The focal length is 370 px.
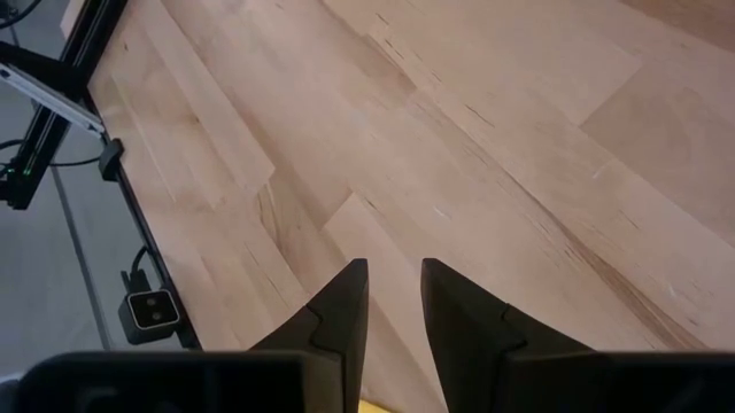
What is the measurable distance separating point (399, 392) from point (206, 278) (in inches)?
9.33

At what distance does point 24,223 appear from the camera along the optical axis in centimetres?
290.5

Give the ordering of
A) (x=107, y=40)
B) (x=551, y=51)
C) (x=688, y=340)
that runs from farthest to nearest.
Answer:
(x=107, y=40), (x=551, y=51), (x=688, y=340)

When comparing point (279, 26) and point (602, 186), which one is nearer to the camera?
point (602, 186)

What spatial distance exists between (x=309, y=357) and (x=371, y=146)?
274 mm

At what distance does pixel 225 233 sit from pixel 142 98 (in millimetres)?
262

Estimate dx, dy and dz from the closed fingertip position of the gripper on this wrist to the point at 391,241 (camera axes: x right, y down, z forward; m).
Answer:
(0.010, 0.006, 0.180)

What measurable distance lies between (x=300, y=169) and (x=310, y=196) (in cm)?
2.9

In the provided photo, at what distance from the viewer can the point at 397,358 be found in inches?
11.18

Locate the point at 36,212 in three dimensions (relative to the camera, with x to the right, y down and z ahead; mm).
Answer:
(-2509, 21, 2818)

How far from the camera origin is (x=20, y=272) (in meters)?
2.88

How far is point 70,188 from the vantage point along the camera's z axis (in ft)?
8.38

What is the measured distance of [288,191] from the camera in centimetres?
34.4

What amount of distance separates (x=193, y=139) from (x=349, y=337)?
427mm

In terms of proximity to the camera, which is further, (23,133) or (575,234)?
(23,133)

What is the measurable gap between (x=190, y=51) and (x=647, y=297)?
50.6 centimetres

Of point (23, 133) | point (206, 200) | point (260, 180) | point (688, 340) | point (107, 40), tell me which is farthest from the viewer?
point (23, 133)

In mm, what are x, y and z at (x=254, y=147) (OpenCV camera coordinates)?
(-111, -63, 373)

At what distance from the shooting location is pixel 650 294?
0.21 m

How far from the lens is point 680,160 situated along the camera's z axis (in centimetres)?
20.8

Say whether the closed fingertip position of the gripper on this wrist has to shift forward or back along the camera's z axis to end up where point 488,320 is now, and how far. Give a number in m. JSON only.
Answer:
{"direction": "back", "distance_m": 0.039}

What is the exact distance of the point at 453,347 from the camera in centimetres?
8.2

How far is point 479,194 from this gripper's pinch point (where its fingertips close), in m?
0.17

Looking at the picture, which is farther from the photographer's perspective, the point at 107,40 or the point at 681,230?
the point at 107,40

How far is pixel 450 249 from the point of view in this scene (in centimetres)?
26.9

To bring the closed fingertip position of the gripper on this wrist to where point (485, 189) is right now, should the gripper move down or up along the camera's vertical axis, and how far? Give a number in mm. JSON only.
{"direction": "up", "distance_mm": 33}

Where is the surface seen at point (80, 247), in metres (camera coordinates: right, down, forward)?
(-1.848, 0.243, 2.403)
